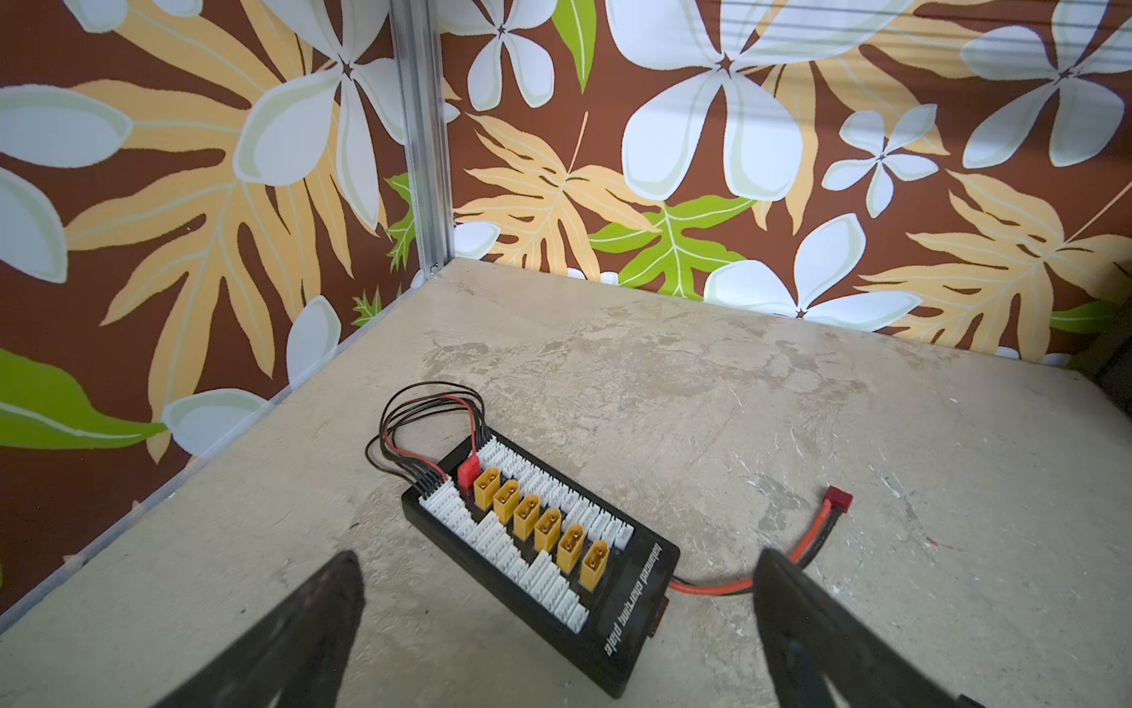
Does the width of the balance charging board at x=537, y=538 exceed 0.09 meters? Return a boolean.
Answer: False
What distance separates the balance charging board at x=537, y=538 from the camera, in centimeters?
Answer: 20.0 centimeters
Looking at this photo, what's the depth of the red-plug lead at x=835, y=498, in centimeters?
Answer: 24.8 centimeters
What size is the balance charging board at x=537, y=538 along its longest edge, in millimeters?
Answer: 138 millimeters
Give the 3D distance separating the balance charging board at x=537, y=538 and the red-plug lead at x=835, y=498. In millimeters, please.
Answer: 189 millimeters
